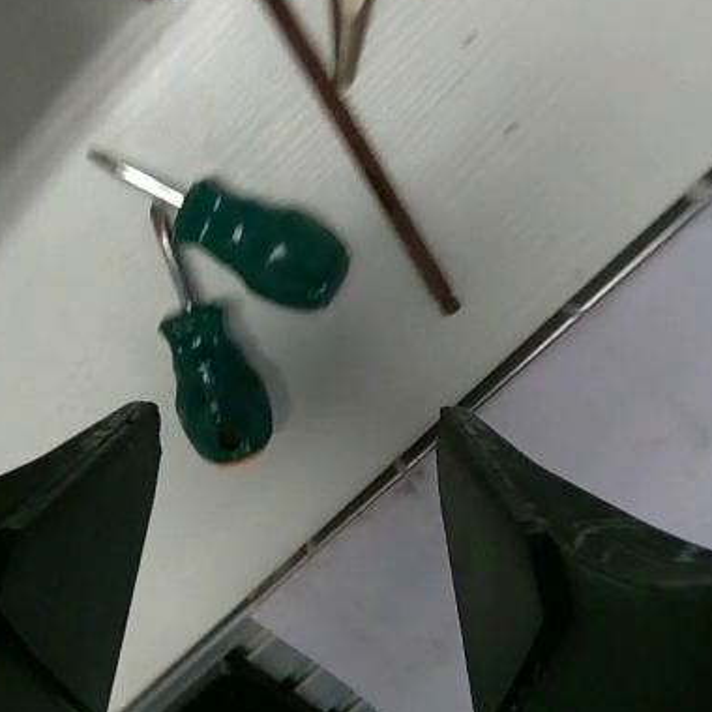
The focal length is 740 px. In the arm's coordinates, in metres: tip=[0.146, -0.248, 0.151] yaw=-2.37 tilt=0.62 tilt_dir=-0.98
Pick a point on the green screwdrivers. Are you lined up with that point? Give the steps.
Green screwdrivers: at (270, 250)
Going straight down, the gripper lands at: (266, 300)
Error right in the picture: about 0.001 m
Error up in the picture: about 0.017 m
Picture right, in the arm's axes = (cos(yaw), sin(yaw)) = (cos(-2.37), sin(-2.37)) = (-0.717, -0.697)
Picture up, in the arm's axes = (-sin(yaw), cos(yaw)) = (0.697, -0.717)
Move = error right * picture right + error up * picture up = 0.001 * (-0.717, -0.697) + 0.017 * (0.697, -0.717) = (0.011, -0.013) m
Target = tip + move = (0.146, -0.248) + (0.011, -0.013) = (0.157, -0.261) m
Distance to move = sqrt(0.011^2 + (-0.013)^2) = 0.017 m
Lined up (within 0.02 m)? 0.017 < 0.02, so yes
